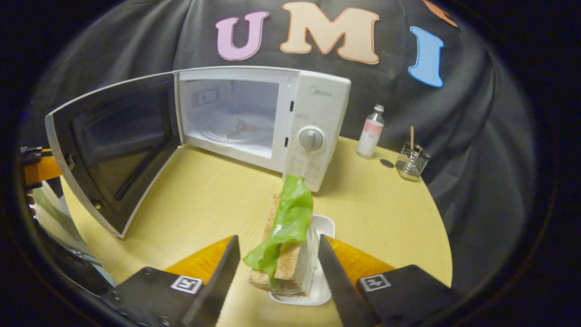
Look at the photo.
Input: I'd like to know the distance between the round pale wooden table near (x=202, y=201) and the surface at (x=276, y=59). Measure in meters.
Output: Approx. 0.631 meters
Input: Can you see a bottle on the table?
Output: Yes, there is one.
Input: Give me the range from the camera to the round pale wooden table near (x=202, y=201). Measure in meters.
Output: Approx. 0.292 meters
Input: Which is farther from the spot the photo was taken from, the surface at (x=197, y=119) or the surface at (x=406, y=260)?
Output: The surface at (x=197, y=119)
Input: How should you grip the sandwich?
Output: Gently, so it isn't squashed.
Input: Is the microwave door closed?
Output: No, it's open.
